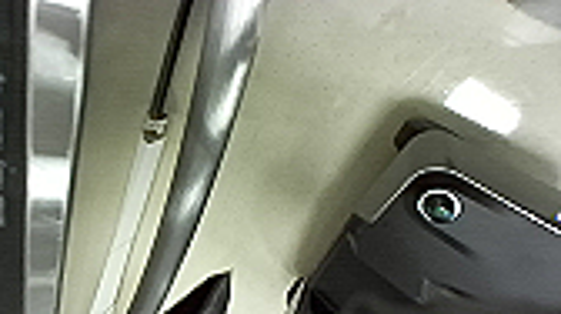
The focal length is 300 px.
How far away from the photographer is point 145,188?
0.987m

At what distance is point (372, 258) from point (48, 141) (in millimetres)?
500

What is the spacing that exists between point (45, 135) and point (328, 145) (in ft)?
2.071

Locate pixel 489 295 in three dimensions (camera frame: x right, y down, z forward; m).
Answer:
(0.318, 0.211, 0.457)

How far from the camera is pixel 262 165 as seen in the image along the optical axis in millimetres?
913

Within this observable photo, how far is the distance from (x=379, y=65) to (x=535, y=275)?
0.484m

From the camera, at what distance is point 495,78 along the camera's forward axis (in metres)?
0.609

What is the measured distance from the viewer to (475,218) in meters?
0.433

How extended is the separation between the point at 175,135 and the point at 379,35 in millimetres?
686

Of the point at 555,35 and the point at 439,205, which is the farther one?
the point at 555,35

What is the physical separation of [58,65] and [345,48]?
0.604 meters

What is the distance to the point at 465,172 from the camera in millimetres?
430

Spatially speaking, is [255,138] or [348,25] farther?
[255,138]

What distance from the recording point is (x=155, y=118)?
0.893 meters

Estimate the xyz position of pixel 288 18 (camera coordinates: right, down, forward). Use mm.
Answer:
(23, -344, 748)

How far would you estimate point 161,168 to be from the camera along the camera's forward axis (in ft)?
3.549

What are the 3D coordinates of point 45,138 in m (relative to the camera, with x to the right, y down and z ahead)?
(-0.214, -0.017, 0.275)

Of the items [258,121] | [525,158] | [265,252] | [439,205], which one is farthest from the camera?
[265,252]

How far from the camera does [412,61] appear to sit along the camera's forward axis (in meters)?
0.662

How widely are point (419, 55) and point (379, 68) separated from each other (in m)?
0.086

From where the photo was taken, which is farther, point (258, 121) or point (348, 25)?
point (258, 121)

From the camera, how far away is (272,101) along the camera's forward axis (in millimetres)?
834

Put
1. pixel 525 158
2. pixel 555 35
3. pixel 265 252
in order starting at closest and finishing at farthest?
pixel 555 35
pixel 525 158
pixel 265 252
